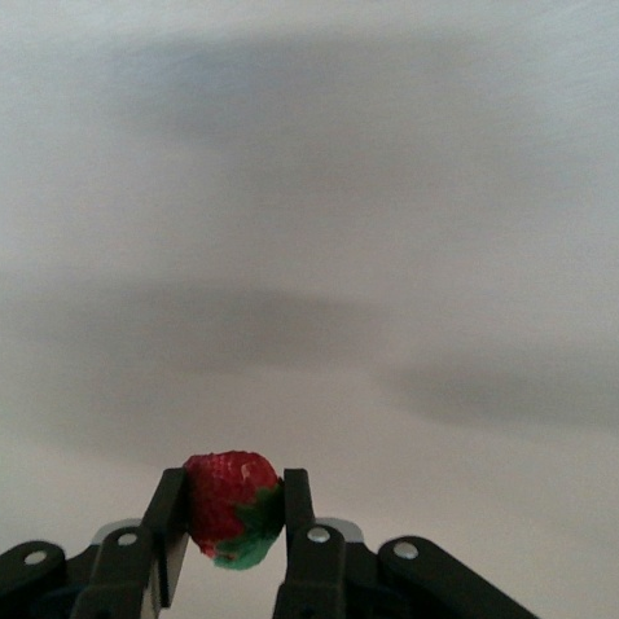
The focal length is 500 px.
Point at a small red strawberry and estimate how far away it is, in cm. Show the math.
Position in the image: (235, 488)
Opposite edges: (231, 452), (240, 568)
Size in the image = √((240 − 231)² + (568 − 452)²) = 116 px
Actual size ≈ 3.2 cm
Distance = focal length × actual size ÷ size in the image = 500 × 3.2 ÷ 116 = 13.8 cm
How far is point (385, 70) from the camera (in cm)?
17.6
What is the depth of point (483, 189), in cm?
18.4
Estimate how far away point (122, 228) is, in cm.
24.0
